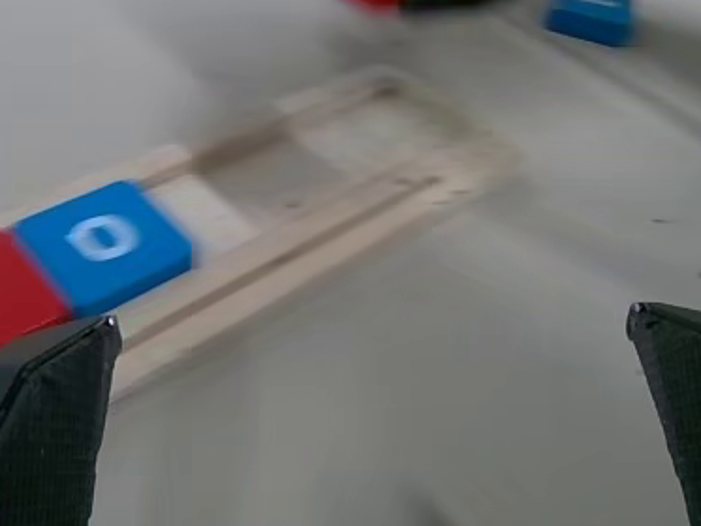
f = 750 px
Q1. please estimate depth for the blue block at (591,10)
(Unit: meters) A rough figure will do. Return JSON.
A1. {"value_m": 0.29}

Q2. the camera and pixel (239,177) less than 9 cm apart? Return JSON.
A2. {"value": false}

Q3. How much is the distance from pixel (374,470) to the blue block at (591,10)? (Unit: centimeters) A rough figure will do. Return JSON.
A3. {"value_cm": 22}

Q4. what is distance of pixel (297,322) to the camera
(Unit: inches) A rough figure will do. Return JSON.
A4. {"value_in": 7}

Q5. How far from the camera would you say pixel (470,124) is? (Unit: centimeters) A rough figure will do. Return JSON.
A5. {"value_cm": 23}

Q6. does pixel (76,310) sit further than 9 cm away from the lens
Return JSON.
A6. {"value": true}

